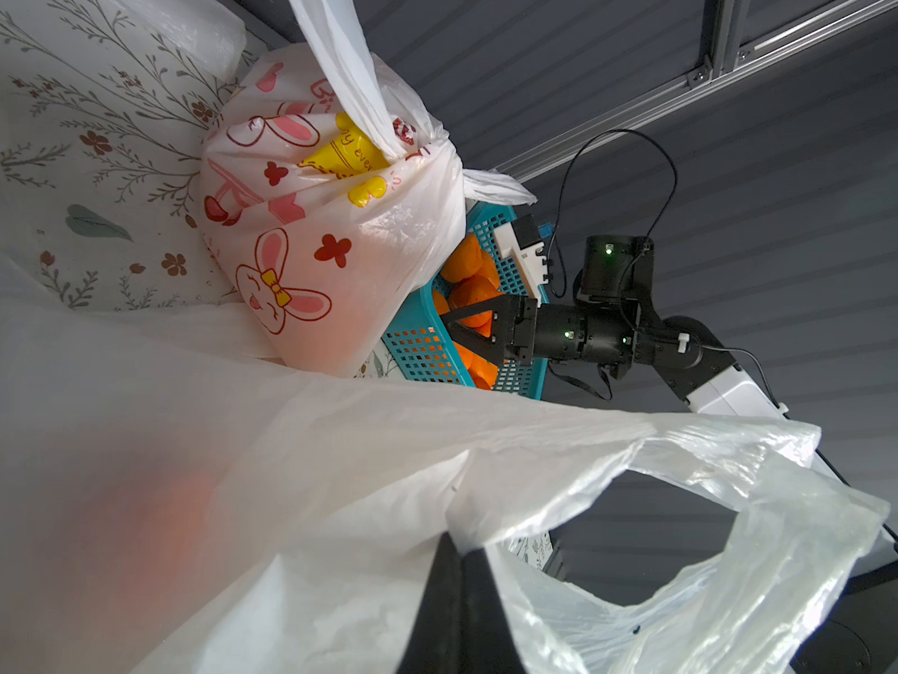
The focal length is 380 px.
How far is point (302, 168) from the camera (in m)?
0.28
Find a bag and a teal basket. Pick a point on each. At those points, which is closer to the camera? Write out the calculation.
Bag: pixel (336, 188), depth ~ 27.3 cm
Teal basket: pixel (418, 342), depth ~ 39.1 cm
Depths: 27.3 < 39.1
Closer: bag
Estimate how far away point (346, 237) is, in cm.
26.8
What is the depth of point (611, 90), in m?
0.64
